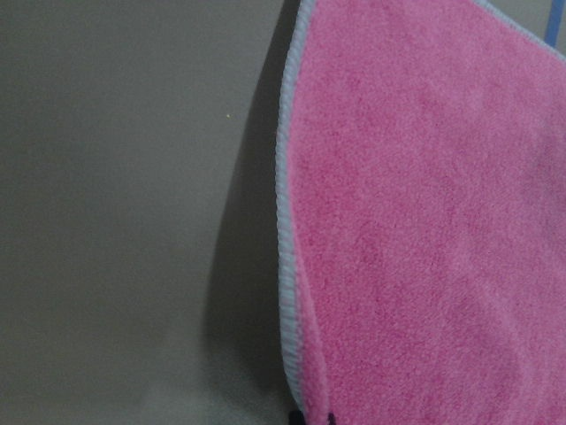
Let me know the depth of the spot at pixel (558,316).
About 0.235 metres.
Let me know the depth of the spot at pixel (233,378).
About 0.164 metres.
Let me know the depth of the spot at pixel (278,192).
About 0.171 metres.
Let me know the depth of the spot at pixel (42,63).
About 0.142 metres.
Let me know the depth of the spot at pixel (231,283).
About 0.164 metres.
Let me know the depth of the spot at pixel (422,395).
About 0.196 metres.
